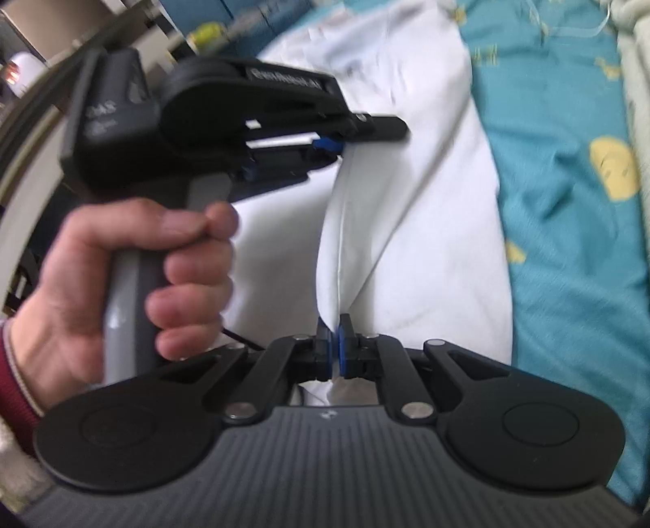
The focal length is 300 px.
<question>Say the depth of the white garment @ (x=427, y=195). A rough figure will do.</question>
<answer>Maybe 20cm.</answer>
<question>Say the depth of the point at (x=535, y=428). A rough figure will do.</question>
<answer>Maybe 4cm.</answer>
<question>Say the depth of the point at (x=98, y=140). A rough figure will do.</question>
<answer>Maybe 11cm.</answer>
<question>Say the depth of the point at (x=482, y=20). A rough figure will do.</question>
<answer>Maybe 34cm.</answer>
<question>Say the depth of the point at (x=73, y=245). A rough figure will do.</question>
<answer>Maybe 11cm.</answer>
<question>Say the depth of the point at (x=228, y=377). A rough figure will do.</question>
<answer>Maybe 7cm.</answer>
